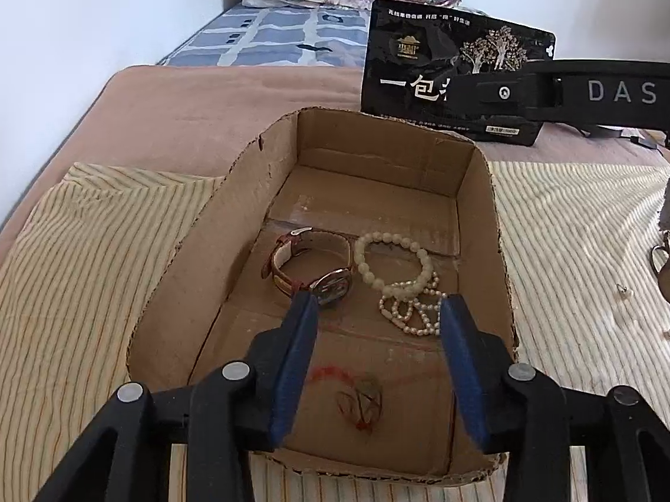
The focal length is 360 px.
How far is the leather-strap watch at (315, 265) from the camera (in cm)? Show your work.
Real size ≈ 5.6 cm
Endpoints: (270, 253), (352, 276)
Size in the image = √((352 − 270)² + (276 − 253)²) = 85 px
Distance from the camera = focal length × real size ÷ size in the image = 360 × 5.6 ÷ 85 = 23.7 cm
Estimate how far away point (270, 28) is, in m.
0.770
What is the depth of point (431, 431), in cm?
17.4
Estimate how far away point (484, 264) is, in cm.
22.5
